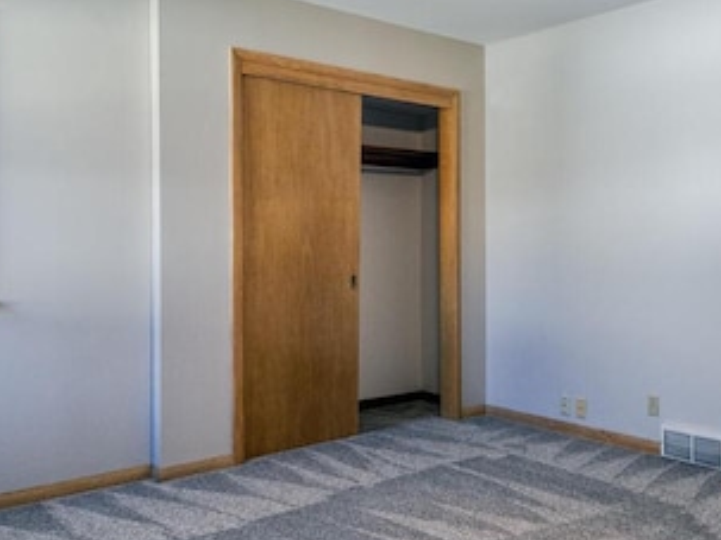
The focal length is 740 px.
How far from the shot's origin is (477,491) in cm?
347

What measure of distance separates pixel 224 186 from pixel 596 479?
2.46m

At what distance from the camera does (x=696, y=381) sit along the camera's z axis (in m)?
3.69

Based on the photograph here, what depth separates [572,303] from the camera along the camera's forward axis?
4.43 metres

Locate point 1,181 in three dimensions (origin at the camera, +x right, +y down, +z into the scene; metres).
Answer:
(-1.54, -0.39, 3.68)

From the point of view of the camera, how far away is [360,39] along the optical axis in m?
4.58

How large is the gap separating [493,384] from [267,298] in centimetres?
169

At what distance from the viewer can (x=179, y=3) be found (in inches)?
158

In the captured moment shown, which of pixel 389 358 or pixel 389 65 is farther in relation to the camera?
pixel 389 358

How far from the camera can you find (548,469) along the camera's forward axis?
373 cm

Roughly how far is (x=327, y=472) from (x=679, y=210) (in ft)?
7.67

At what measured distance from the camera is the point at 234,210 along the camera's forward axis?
418 centimetres

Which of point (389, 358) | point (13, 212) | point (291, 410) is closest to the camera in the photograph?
point (13, 212)

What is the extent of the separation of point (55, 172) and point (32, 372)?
3.05 ft

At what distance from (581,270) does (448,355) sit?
1.17 meters

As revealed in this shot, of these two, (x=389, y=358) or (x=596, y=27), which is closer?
(x=596, y=27)

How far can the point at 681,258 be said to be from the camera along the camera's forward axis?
12.3 ft

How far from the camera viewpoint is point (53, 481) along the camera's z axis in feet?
12.5

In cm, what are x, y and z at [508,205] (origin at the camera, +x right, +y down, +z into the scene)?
(101, -44, 493)

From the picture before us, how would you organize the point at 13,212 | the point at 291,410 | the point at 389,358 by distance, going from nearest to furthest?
the point at 13,212
the point at 291,410
the point at 389,358

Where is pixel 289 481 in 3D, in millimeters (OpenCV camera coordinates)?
(-329, 1060, 3838)

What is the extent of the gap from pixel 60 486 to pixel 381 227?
2.87 meters

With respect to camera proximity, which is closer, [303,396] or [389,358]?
[303,396]
